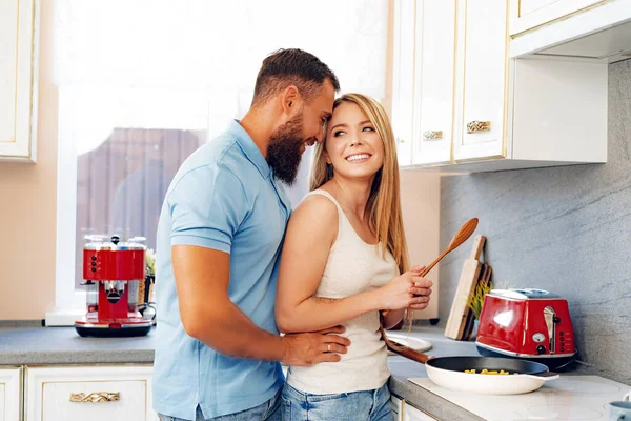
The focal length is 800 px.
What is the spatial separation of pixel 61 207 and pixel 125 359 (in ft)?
2.95

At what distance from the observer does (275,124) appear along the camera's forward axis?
1.85 meters

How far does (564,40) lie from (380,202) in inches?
22.8

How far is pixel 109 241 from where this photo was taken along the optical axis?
9.53 ft

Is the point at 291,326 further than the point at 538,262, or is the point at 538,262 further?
the point at 538,262

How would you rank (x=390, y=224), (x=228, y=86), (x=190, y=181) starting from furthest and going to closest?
(x=228, y=86), (x=390, y=224), (x=190, y=181)

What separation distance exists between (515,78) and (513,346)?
724 millimetres

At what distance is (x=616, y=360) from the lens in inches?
83.1

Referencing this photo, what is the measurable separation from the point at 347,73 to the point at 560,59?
1.18 metres

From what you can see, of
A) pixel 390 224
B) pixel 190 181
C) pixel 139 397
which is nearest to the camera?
pixel 190 181

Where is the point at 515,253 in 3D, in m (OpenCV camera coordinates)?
(0.66, 0.14, 2.64)

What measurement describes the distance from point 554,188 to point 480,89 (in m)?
0.42

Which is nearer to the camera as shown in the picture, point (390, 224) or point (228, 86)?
point (390, 224)

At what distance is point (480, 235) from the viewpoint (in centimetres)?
288

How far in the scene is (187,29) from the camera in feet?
9.76

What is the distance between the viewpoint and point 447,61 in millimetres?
2443

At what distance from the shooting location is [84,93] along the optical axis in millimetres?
3078

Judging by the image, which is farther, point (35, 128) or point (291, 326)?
point (35, 128)

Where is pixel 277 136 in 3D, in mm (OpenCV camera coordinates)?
(-89, -172, 1853)

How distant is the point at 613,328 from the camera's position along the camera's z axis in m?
2.12

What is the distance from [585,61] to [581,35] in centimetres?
40

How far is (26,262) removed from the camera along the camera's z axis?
9.74ft

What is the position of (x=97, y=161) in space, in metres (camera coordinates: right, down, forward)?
(-0.85, -0.19, 3.11)
